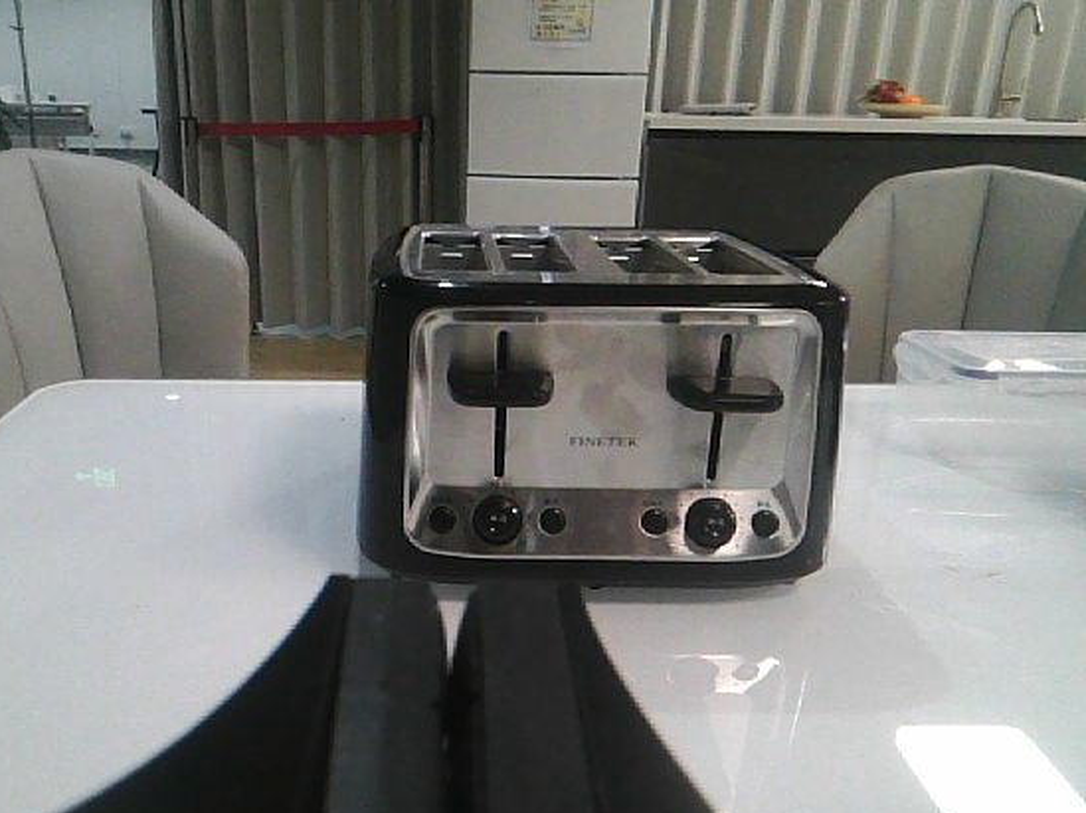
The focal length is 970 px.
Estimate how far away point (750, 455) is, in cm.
52.3
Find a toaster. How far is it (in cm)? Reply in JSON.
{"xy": [604, 404], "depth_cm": 51.4}
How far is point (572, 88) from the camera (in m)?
3.263
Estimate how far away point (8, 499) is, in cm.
65.7
